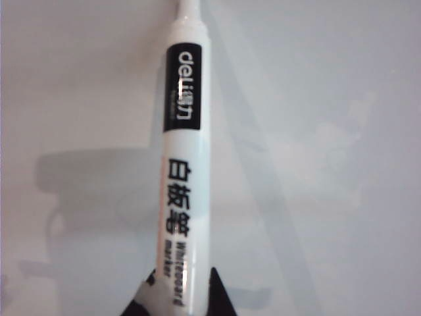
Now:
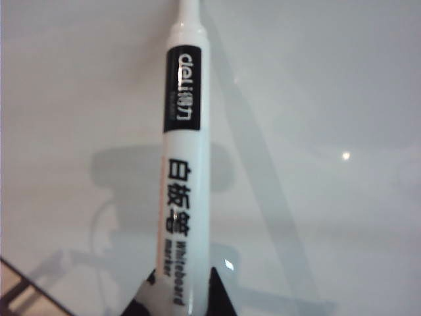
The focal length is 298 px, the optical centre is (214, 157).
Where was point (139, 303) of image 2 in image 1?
on the gripper
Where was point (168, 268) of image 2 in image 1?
on the gripper
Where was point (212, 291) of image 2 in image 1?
on the gripper
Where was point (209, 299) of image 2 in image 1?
on the gripper
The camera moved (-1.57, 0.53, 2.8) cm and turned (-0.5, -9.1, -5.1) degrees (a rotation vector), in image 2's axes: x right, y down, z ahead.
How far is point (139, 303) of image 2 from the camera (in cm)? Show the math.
Same point in image 1: it moves with the camera, so can't triangulate
Estimated depth: about 8.0 cm
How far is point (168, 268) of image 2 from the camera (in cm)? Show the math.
Same point in image 1: it moves with the camera, so can't triangulate
Estimated depth: about 8.5 cm
